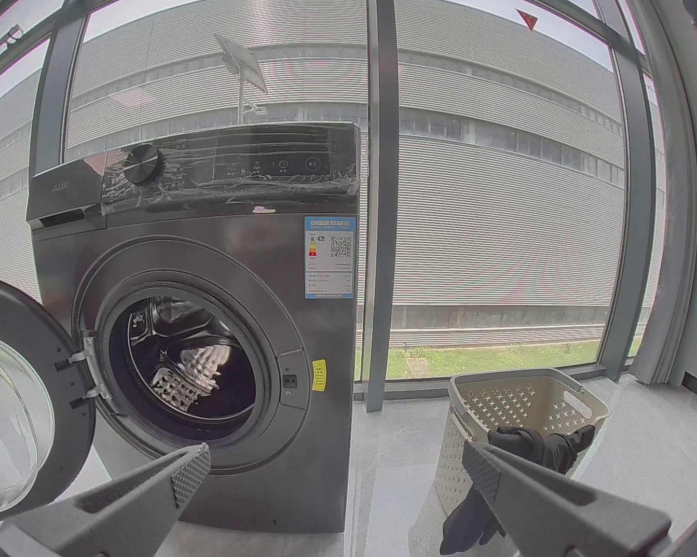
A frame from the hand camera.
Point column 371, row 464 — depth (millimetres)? Estimated at 723 millimetres.
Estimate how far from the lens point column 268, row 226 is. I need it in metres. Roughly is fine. About 0.34 metres from the camera.
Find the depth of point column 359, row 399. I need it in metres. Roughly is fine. I'd estimate 1.07 metres.
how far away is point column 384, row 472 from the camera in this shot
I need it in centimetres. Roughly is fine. It's about 69 centimetres away.
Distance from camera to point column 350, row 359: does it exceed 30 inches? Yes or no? No
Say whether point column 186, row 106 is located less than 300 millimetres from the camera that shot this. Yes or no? No
